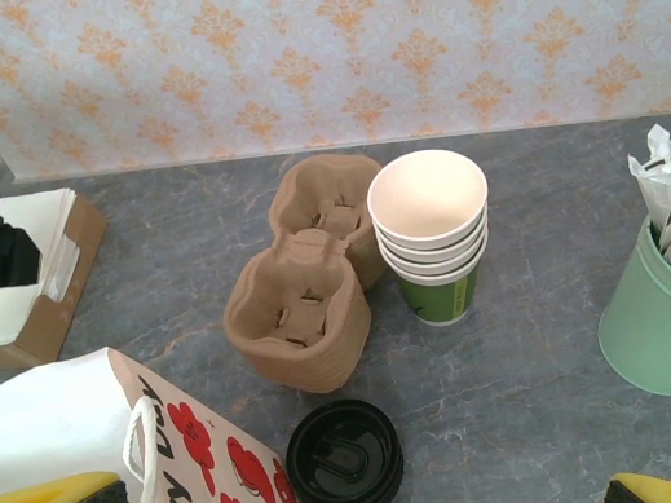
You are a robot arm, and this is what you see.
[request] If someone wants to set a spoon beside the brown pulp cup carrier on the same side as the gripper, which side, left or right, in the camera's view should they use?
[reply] right
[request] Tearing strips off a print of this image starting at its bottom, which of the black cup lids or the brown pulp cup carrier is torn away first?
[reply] the black cup lids
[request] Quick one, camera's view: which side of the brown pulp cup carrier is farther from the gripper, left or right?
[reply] left
